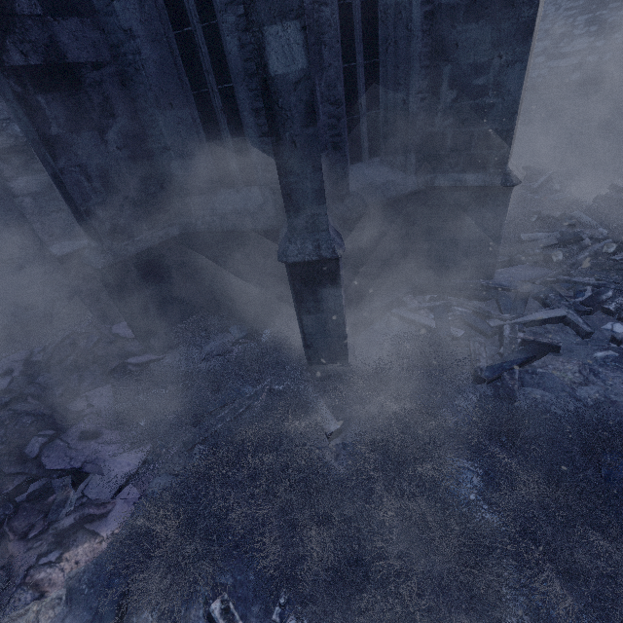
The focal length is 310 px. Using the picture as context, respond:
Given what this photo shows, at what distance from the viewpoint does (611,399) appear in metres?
4.13

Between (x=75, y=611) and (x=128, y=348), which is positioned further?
(x=128, y=348)

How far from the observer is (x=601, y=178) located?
10.8 m

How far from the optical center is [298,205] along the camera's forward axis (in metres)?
3.56

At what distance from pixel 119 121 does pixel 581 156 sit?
48.5 feet

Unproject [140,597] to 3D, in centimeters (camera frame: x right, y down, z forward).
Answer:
(-162, 272, 296)

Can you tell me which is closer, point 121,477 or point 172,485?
point 172,485

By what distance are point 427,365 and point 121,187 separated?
5.35 meters

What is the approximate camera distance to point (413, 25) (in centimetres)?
421

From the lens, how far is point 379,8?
4.19 m

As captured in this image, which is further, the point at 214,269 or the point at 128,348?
the point at 128,348

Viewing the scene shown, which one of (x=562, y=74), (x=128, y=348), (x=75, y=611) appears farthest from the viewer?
(x=562, y=74)

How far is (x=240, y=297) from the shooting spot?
5.67m

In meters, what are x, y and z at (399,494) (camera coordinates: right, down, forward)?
(0.94, 1.94, 3.31)

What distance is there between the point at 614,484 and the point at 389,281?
4.10 m

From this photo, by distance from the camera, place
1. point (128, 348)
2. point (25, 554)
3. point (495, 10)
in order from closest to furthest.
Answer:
point (25, 554)
point (495, 10)
point (128, 348)

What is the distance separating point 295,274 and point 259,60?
7.01 ft

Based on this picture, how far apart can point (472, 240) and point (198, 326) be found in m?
5.38

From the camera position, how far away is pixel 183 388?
501 cm

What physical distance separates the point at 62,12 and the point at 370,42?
3835mm

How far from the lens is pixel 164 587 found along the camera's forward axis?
300 cm

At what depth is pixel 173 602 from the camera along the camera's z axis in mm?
2898

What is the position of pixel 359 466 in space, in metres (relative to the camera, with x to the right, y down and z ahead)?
(0.56, 1.82, 3.64)
